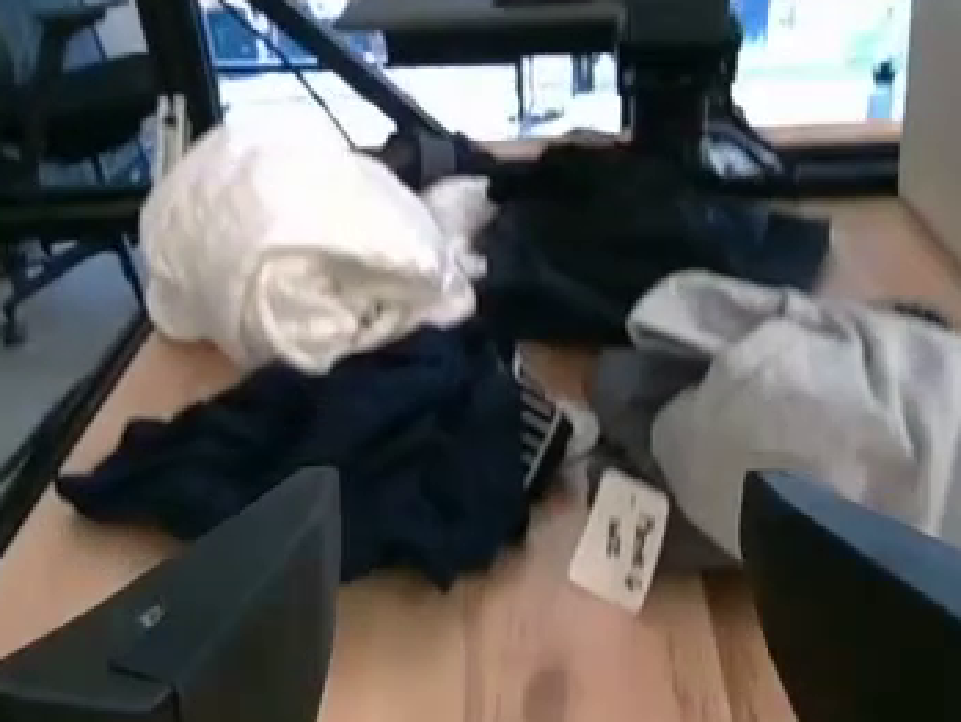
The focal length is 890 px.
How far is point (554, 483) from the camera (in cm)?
43.0
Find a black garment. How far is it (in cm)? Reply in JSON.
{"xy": [609, 221], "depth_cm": 51.7}
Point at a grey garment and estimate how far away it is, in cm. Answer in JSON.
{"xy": [854, 400], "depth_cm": 29.8}
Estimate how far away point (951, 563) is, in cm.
7.9
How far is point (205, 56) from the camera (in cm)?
65.9
